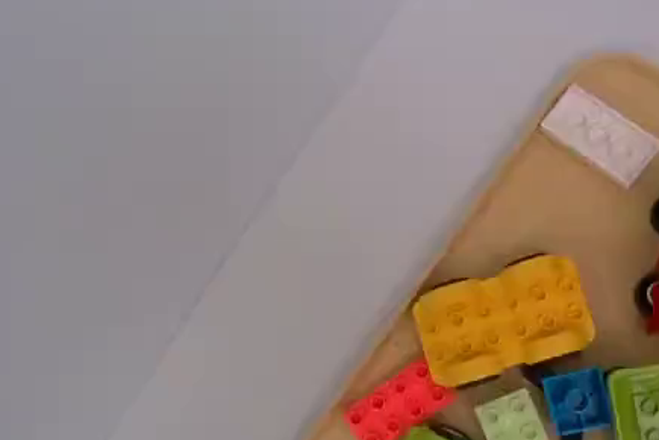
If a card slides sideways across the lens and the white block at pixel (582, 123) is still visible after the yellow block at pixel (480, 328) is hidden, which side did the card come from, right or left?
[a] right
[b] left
b
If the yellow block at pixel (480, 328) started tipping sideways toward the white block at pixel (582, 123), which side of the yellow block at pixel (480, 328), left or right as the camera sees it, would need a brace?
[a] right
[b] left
a
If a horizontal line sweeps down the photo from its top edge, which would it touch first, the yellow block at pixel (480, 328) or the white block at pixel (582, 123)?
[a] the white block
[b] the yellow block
a
